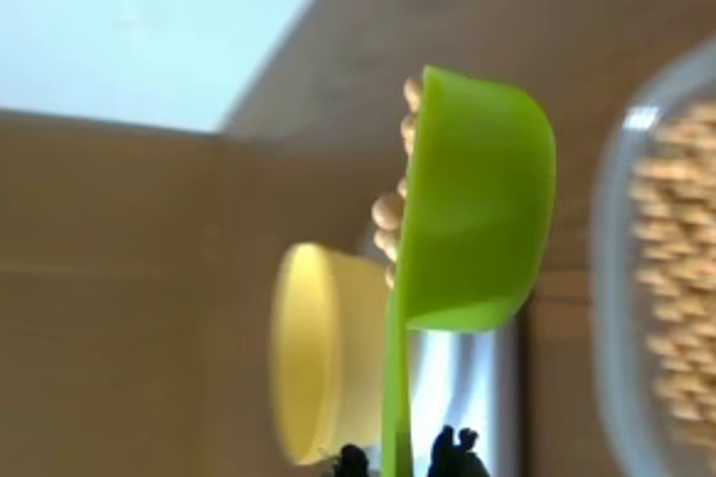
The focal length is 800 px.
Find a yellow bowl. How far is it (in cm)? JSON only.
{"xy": [330, 291], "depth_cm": 39.3}
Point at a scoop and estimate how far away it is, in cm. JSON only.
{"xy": [483, 158], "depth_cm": 12.1}
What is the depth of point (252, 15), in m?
0.811
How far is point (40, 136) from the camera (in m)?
1.113
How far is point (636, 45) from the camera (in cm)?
32.4
